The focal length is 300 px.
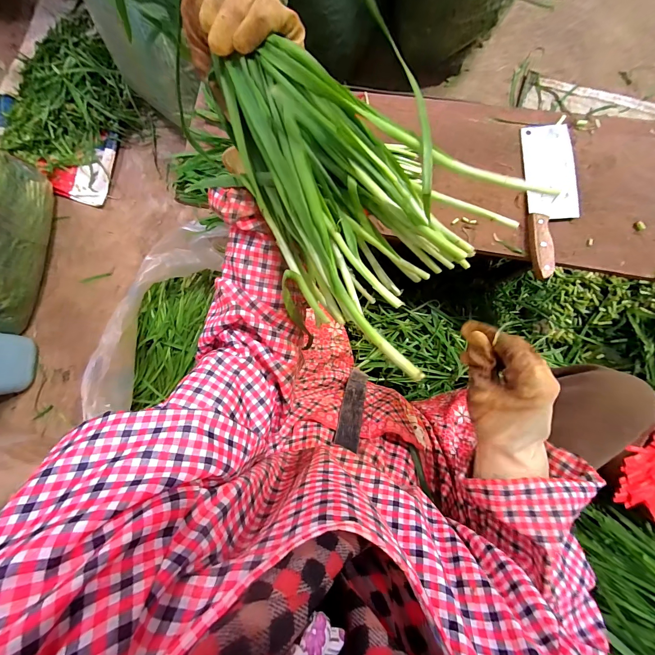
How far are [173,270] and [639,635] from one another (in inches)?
41.30

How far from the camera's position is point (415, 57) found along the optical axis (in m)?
0.922

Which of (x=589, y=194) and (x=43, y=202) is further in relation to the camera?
(x=43, y=202)

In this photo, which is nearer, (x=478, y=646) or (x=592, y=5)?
(x=478, y=646)

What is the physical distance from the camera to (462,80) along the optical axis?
0.961 meters

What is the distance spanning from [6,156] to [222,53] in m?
1.085

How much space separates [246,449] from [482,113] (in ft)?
2.243

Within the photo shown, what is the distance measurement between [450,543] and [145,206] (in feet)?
3.912

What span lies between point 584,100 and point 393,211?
3.939ft

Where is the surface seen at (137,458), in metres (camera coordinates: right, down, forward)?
(-0.111, 0.077, 0.174)

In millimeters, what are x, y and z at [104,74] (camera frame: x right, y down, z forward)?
(-731, -832, 979)

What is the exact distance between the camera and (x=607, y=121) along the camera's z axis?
53.4cm

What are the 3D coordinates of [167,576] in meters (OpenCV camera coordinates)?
(-0.076, 0.119, 0.142)

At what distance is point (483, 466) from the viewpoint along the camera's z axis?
0.284 m

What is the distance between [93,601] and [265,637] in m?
0.076

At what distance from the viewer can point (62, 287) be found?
3.254ft

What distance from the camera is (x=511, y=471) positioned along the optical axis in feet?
0.900

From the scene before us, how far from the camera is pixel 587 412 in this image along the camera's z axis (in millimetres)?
403

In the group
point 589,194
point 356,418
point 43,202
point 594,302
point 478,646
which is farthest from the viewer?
point 43,202

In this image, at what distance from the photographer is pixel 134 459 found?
17.3cm

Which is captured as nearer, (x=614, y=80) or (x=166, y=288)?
(x=166, y=288)

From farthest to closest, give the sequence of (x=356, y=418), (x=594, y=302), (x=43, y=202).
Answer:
(x=43, y=202)
(x=594, y=302)
(x=356, y=418)

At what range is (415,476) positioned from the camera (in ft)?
1.235
